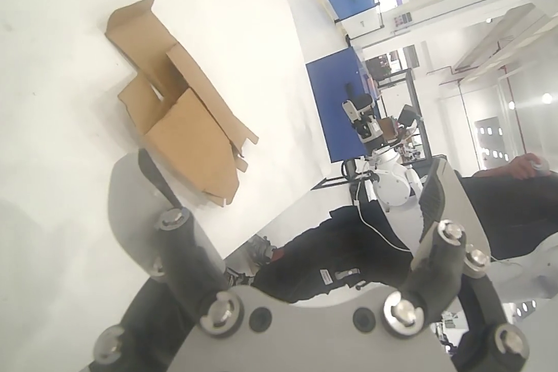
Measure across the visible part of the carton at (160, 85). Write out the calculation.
True size ≈ 22.7 cm
Endpoints: (109, 17), (237, 188)
Apparent size = √((237 − 109)² + (188 − 17)²) = 214 px
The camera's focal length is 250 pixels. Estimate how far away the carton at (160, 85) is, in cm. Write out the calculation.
Depth = focal length × true size / apparent size = 250 × 22.7 / 214 = 26.5 cm
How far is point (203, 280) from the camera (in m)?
0.067
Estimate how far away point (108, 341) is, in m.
0.059
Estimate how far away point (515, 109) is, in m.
6.395
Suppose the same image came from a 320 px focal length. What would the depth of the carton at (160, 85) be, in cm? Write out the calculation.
Depth = focal length × true size / apparent size = 320 × 22.7 / 214 = 33.9 cm
